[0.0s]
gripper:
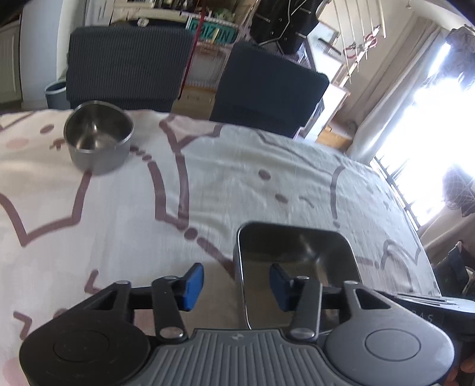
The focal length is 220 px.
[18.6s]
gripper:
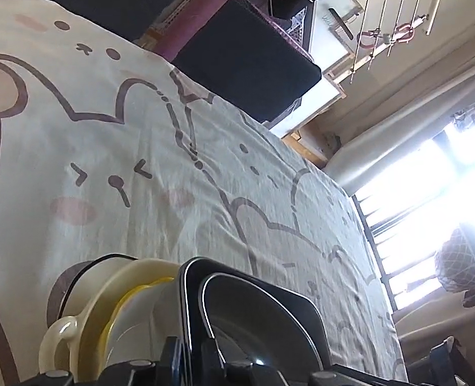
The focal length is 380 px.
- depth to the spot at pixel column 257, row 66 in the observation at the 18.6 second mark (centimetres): 109.5
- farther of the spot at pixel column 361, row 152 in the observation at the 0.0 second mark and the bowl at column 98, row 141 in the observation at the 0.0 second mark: spot at pixel column 361, row 152 in the observation at the 0.0 second mark
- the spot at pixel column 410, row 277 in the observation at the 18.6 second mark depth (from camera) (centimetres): 256.3
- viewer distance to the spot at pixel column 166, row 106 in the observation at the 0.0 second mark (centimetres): 64.6
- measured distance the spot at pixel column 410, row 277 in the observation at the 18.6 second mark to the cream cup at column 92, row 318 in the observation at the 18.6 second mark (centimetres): 278.3
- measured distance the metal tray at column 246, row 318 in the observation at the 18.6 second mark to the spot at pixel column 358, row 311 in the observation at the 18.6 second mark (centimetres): 48.2
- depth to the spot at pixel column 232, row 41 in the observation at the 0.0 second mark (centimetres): 126.5
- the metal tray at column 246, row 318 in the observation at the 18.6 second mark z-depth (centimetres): 20.7
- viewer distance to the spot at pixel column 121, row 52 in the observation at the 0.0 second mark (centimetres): 43.0
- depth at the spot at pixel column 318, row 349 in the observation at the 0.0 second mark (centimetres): 5.1
